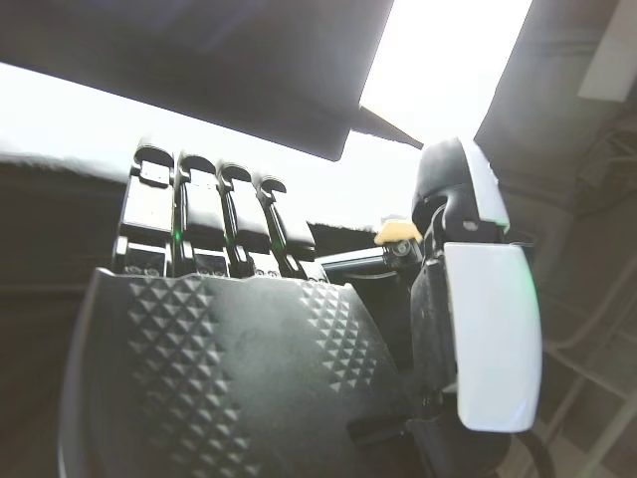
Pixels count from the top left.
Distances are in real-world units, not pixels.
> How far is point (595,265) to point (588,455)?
3.9 feet
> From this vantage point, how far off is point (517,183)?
6.6 feet
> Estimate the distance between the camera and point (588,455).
6.6 feet
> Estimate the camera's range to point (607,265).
6.2 feet
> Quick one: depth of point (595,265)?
6.3 feet
